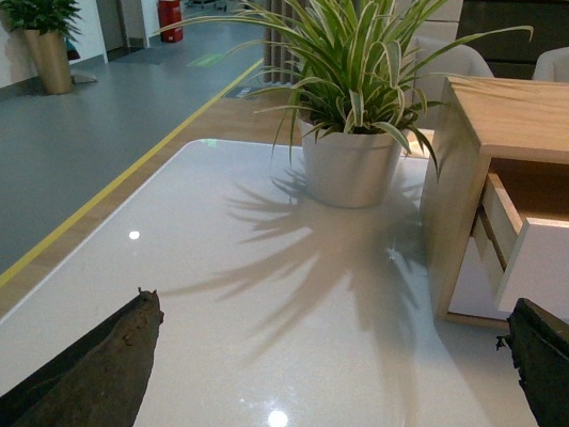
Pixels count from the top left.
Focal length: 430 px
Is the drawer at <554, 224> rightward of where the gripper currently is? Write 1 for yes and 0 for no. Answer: 1
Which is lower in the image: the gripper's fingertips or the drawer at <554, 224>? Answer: the gripper's fingertips
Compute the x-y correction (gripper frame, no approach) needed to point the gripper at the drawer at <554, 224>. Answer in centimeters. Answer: right: 15.9 / down: 6.8
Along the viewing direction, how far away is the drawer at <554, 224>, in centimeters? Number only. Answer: 26.9
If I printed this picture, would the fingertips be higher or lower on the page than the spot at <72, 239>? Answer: lower
